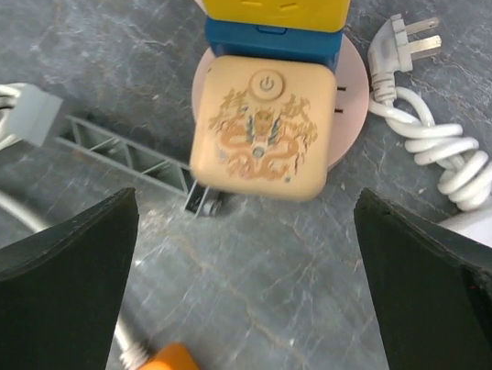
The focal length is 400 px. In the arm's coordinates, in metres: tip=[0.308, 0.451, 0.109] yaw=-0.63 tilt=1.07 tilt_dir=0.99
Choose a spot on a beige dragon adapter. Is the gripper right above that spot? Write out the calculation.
Beige dragon adapter: at (258, 127)
Going straight down, the gripper lands at: (249, 197)
Offset right in the image ≈ 0.004 m
Offset up in the image ≈ 0.028 m
Image right, in the arm's axes = (cos(yaw), sin(yaw)) = (cos(-0.63), sin(-0.63)) = (0.808, -0.589)
Image up, in the arm's axes = (-sin(yaw), cos(yaw)) = (0.589, 0.808)
Move = offset right × image right + offset up × image up = 0.004 × (0.808, -0.589) + 0.028 × (0.589, 0.808) = (0.020, 0.020) m
New position = tip + move = (0.308, 0.451) + (0.020, 0.020) = (0.328, 0.471) m
Distance to move = √(0.020² + 0.020²) = 0.028 m
Lined up (within 0.02 m)? 0.028 ≥ 0.02, so no
